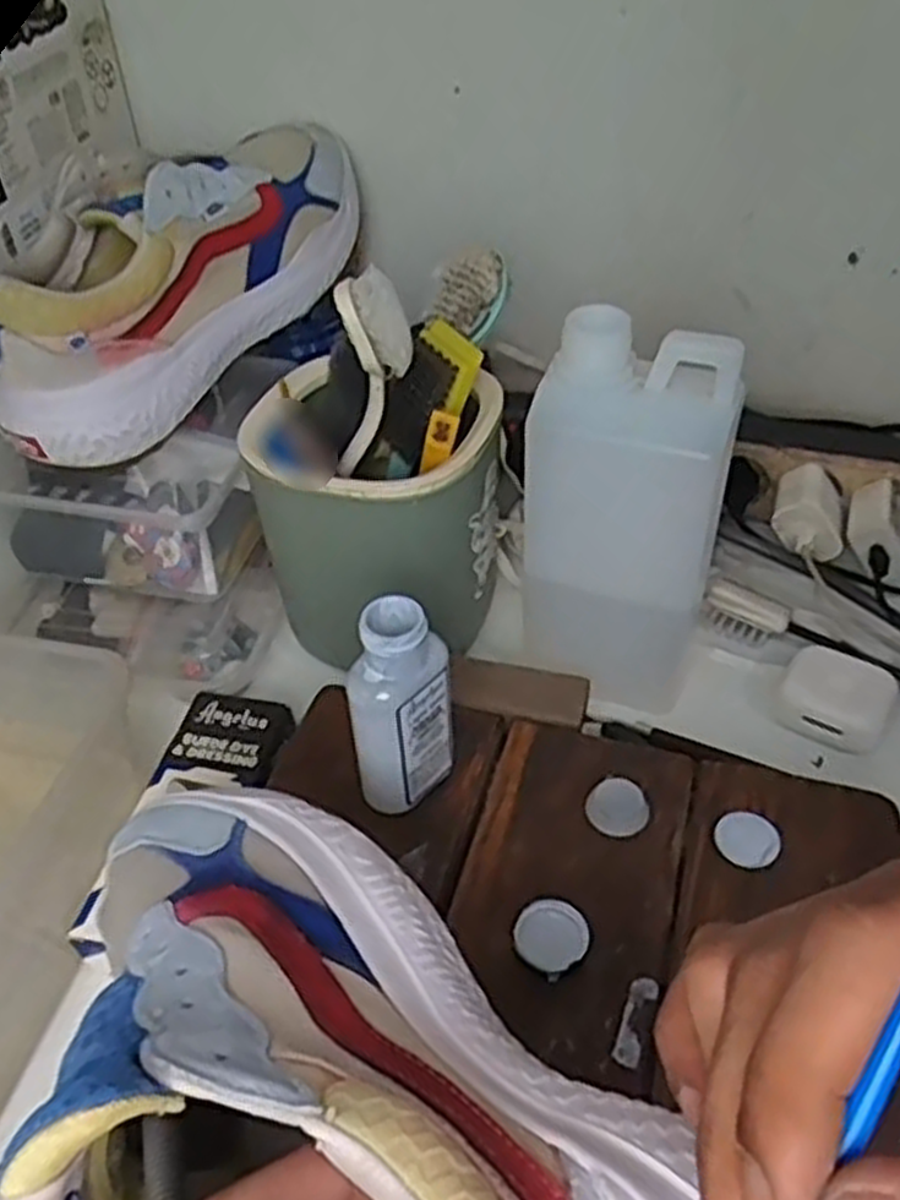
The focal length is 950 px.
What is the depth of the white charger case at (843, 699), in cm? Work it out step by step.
Opposite edges: (780, 677), (889, 721)
Real size ≈ 6.1 cm
Apparent size = √((889 − 780)² + (721 − 677)²) = 118 px
Depth = focal length × real size / apparent size = 950 × 6.1 / 118 = 49.1 cm
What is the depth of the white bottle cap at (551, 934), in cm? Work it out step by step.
Opposite edges: (552, 898), (552, 979)
Real size ≈ 3.2 cm
Apparent size = 979 − 898 = 81 px
Depth = focal length × real size / apparent size = 950 × 3.2 / 81 = 37.5 cm
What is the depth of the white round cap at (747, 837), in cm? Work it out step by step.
Opposite edges: (713, 840), (781, 840)
Real size ≈ 3.0 cm
Apparent size = 781 − 713 = 68 px
Depth = focal length × real size / apparent size = 950 × 3.0 / 68 = 41.9 cm
